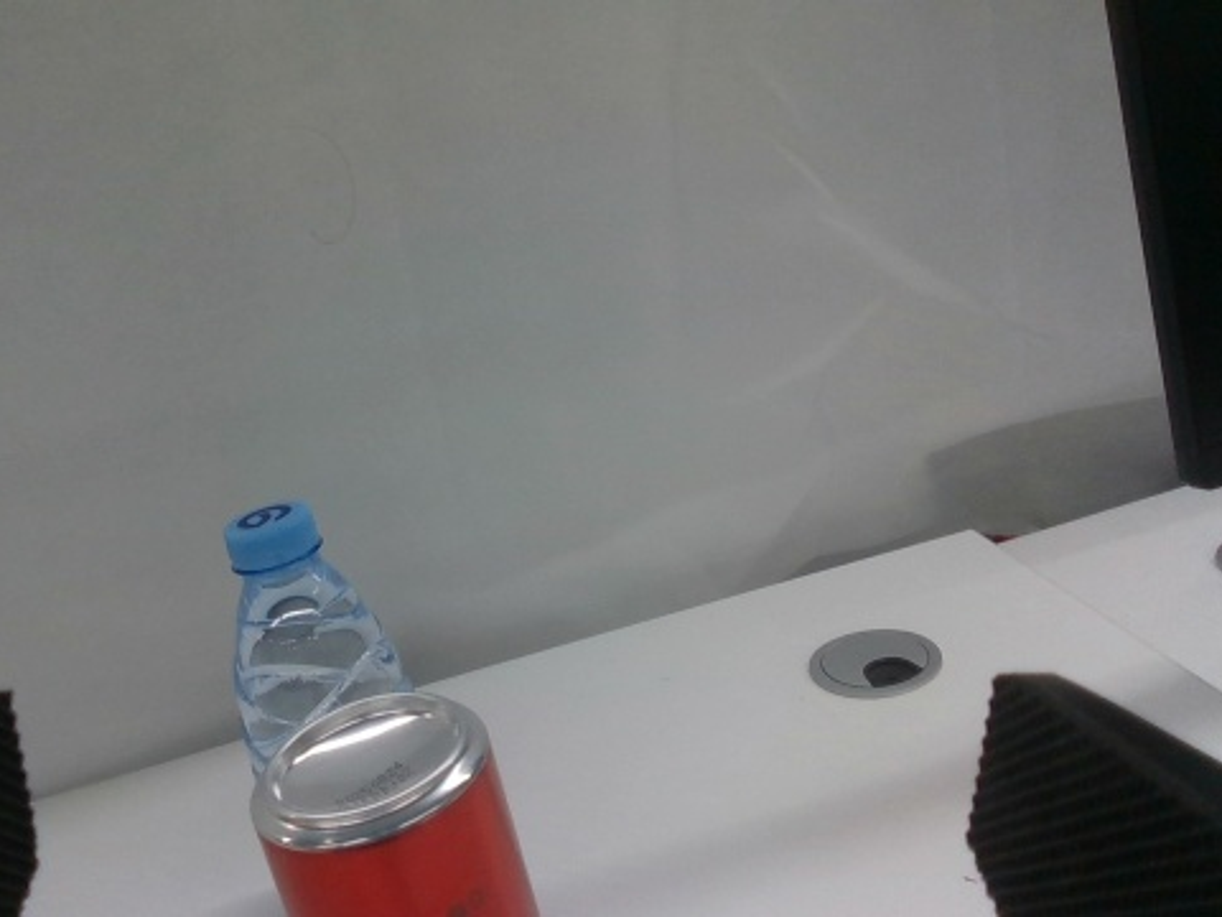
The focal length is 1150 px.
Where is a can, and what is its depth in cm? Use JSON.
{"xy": [378, 801], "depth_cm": 29.1}
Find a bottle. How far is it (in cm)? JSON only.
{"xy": [316, 658], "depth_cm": 40.5}
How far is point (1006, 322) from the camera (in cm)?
64.7
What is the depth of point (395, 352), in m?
0.57
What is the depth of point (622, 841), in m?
0.44
